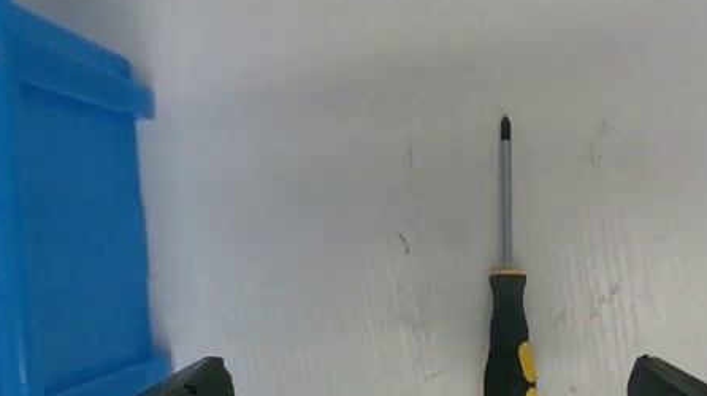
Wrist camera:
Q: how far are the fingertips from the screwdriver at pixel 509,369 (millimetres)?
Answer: 175
